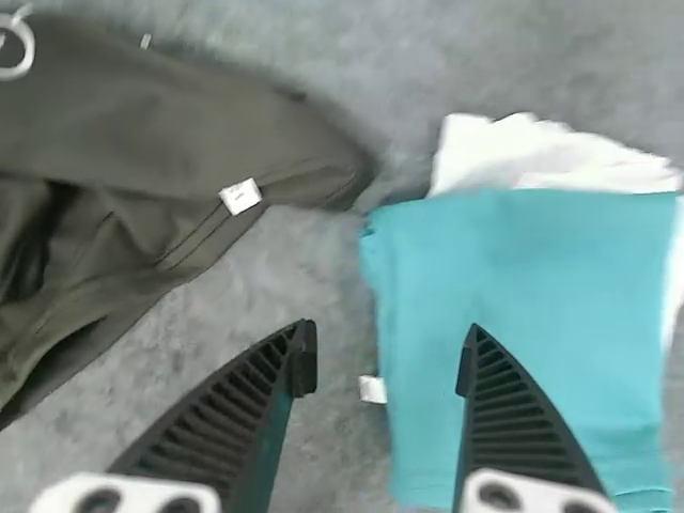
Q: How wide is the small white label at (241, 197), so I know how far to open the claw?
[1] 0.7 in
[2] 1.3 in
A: 1
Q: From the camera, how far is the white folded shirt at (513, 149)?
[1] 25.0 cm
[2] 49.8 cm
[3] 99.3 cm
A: 1
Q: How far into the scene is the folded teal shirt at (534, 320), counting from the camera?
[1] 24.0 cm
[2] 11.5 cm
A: 1
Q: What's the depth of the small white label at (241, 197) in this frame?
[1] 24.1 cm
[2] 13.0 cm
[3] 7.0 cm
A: 1
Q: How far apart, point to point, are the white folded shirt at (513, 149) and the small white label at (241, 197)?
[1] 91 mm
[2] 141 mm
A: 2
